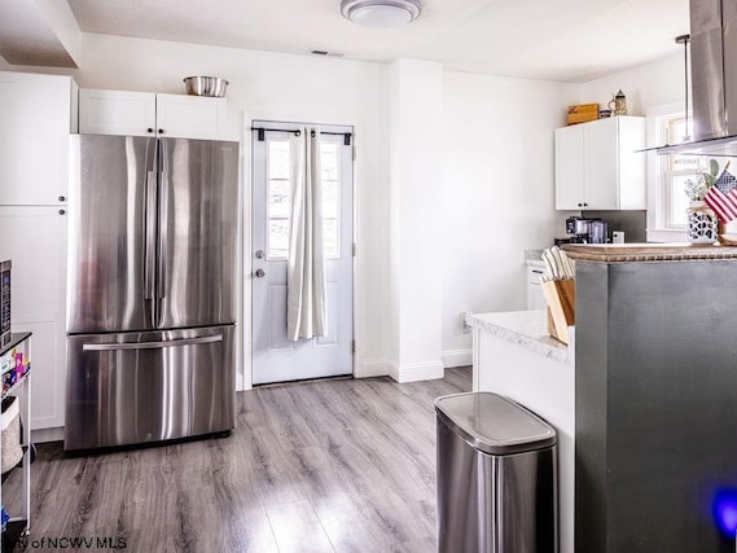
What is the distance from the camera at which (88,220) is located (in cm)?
311

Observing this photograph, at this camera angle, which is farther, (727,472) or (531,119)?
(531,119)

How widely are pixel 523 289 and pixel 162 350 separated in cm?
355

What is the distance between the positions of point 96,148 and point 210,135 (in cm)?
84

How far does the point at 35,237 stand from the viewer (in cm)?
316

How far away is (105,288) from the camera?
315 cm

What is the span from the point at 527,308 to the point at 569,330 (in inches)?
148

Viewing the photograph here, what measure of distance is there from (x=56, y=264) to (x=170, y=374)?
939 millimetres

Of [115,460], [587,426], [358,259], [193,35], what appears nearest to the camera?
[587,426]

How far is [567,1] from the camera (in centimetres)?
330

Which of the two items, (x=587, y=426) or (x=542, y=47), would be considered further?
(x=542, y=47)

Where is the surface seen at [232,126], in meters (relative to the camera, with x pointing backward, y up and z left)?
(-4.27, 1.20, 1.09)

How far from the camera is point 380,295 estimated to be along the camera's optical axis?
4761 millimetres

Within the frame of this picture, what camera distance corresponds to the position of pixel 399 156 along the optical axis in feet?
14.7

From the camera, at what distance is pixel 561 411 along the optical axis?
1.70m

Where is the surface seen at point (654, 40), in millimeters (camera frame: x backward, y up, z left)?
(-4203, 1870, -2272)

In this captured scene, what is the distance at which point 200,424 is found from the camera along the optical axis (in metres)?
3.32

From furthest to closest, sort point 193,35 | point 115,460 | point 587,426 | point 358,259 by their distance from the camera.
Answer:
point 358,259 > point 193,35 > point 115,460 > point 587,426

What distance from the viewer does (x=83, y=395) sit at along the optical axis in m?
3.12

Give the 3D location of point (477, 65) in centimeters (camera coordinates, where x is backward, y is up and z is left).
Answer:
(-475, 189, -97)

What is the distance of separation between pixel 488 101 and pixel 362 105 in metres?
1.34

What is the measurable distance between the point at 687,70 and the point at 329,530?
429 cm
